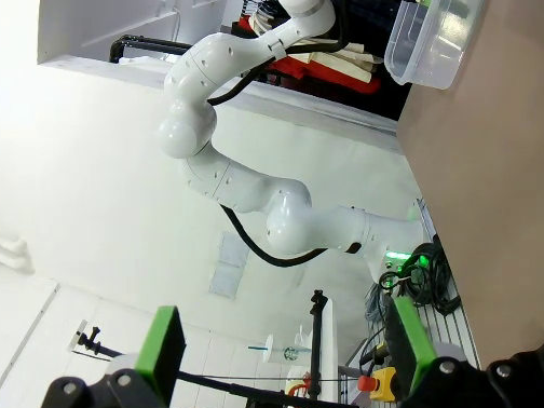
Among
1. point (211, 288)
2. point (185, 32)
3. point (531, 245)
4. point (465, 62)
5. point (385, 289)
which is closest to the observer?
point (531, 245)

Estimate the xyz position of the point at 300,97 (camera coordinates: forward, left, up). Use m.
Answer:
(2.203, -0.166, 0.619)

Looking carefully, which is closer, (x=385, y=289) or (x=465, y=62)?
(x=465, y=62)

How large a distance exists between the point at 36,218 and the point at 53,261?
0.43 metres

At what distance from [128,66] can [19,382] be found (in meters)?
2.28

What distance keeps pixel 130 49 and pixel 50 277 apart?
6.605 ft

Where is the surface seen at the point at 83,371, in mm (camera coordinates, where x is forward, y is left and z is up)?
(2390, 1357, -1207)

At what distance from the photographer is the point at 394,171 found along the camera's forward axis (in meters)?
2.03

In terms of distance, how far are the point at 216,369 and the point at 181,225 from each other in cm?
116.2

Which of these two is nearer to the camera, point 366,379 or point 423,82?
point 423,82

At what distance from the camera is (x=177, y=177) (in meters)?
2.19

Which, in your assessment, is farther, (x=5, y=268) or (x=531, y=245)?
(x=5, y=268)

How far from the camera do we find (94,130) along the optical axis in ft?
6.82

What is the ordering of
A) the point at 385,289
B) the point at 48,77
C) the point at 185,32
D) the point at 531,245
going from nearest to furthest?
the point at 531,245, the point at 385,289, the point at 48,77, the point at 185,32

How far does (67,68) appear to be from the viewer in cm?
191.4

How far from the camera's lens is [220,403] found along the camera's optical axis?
2.47 meters

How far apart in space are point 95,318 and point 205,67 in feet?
8.78

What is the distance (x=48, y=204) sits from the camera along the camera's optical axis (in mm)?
2452

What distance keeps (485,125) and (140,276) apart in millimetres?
2624

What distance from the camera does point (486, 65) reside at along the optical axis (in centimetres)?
54.0

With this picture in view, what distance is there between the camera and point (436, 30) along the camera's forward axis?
1.926ft

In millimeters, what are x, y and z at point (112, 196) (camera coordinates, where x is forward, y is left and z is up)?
(2336, 1014, 43)

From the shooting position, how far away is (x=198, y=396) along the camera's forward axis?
2472mm
